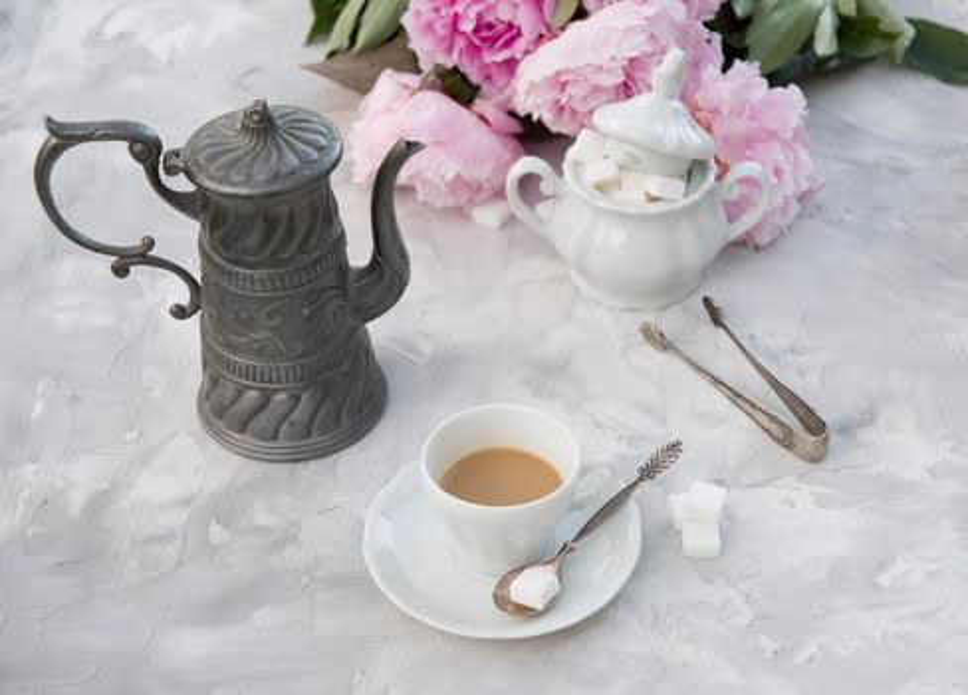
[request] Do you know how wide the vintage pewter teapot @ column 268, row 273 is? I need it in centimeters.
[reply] Looks like 18.4 centimeters.
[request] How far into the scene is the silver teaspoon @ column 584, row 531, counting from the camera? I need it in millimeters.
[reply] The silver teaspoon @ column 584, row 531 sits about 1113 millimeters away.
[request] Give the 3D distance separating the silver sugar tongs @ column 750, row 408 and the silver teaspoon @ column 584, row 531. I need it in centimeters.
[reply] I'd say 14.8 centimeters.
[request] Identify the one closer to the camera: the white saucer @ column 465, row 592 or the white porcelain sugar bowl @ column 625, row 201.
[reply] The white saucer is closest.
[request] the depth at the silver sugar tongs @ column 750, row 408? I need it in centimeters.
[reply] About 120.6 centimeters from the camera.
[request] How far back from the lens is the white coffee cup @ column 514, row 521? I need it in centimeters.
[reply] 106.1 centimeters from the camera.
